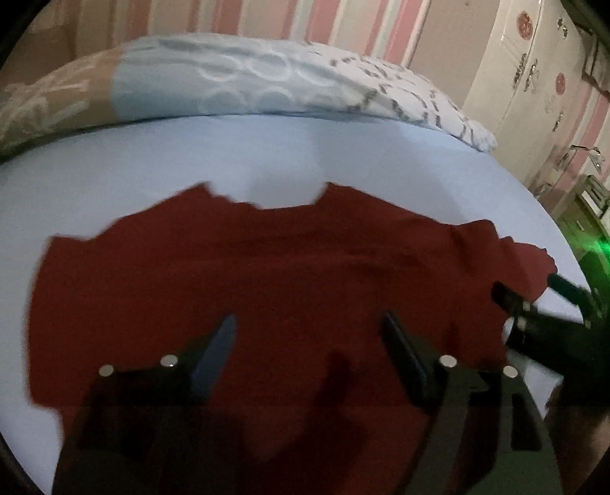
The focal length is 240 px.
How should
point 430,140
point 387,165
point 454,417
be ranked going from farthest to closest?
point 430,140
point 387,165
point 454,417

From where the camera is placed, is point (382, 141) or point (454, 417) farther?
point (382, 141)

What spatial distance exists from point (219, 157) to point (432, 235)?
0.294 m

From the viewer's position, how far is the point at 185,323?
0.477 feet

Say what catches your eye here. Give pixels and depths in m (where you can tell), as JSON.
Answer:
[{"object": "pink-striped wall", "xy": [267, 17]}, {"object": "dark red garment", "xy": [267, 288], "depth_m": 0.175}, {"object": "pale blue bed sheet", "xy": [112, 180], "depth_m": 0.231}]

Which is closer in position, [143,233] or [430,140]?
[143,233]

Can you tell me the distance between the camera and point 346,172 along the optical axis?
1.071 ft

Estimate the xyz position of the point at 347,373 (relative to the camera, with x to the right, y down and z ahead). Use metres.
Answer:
(0.029, 0.085, 0.144)

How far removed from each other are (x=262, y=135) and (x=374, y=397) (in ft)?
1.242

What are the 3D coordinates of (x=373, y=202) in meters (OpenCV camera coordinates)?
(0.079, -0.052, 0.266)

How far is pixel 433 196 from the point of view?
341mm

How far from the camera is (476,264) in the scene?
23.9 centimetres

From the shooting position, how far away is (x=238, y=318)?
0.513 feet

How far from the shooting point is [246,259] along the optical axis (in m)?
0.188

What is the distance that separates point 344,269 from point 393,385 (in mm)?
102

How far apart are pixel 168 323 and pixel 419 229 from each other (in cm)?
27.0

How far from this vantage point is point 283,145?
0.344 metres

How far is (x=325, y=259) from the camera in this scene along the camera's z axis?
0.660 feet
